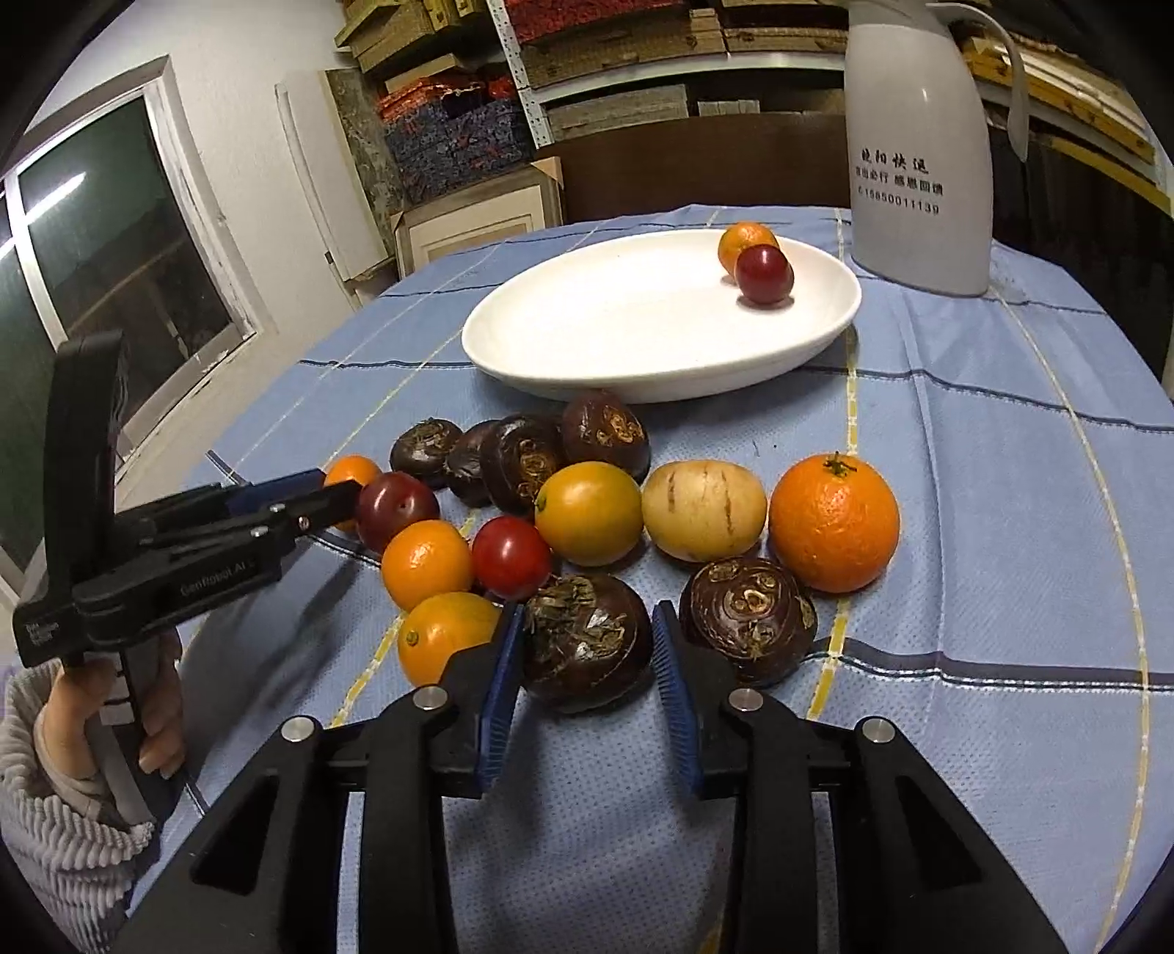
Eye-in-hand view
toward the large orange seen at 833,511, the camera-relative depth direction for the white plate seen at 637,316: closer
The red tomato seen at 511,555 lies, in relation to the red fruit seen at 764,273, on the left side of it in the image.
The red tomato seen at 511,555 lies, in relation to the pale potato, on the left side of it in the image.
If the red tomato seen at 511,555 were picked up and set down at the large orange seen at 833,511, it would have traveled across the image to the right.
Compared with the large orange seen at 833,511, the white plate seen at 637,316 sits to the left in the photo.
